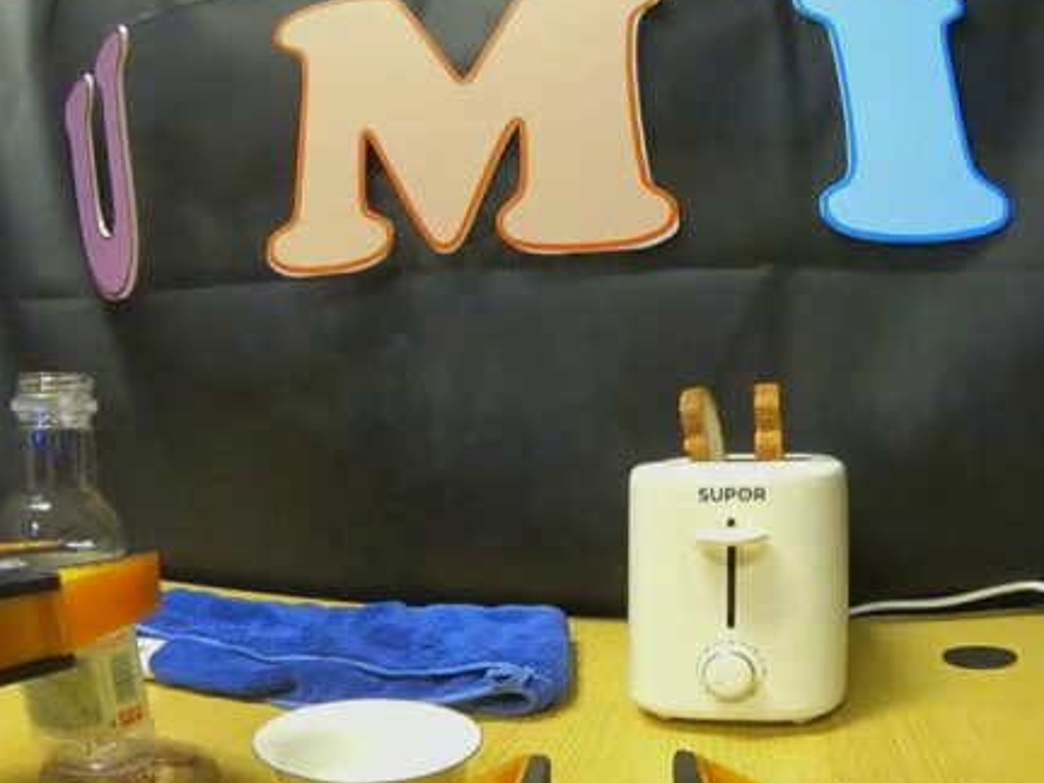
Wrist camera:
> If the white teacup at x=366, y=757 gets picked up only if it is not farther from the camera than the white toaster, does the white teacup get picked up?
yes
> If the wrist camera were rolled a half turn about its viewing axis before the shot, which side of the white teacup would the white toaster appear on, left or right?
left
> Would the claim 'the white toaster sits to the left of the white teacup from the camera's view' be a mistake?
yes
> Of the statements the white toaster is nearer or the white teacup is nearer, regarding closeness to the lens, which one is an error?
the white toaster is nearer
